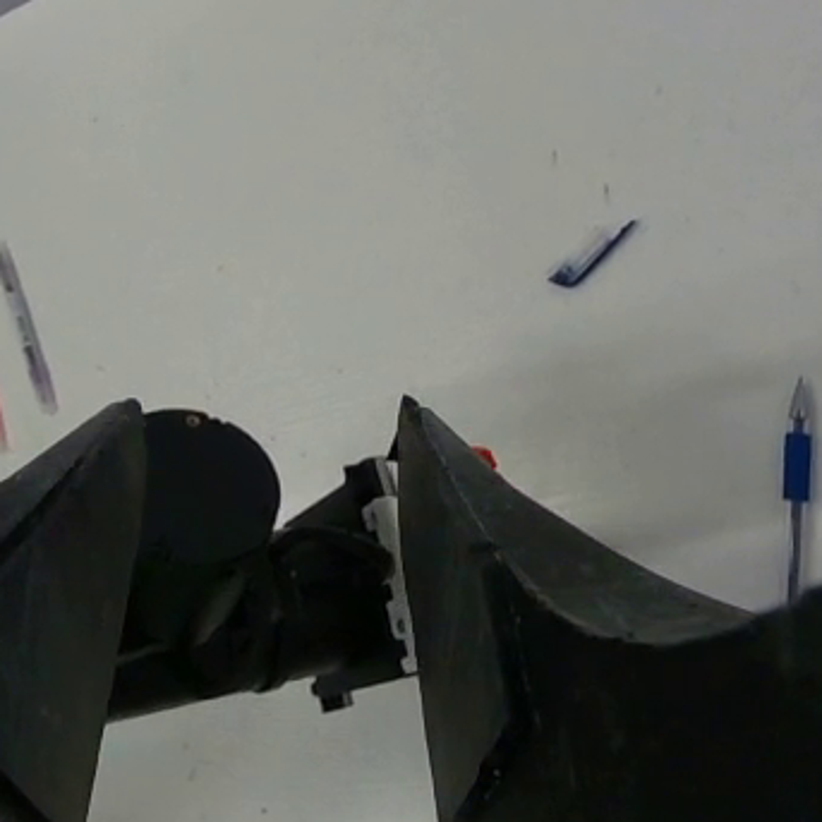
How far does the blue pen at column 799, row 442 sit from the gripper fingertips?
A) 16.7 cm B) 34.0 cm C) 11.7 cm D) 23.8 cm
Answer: B
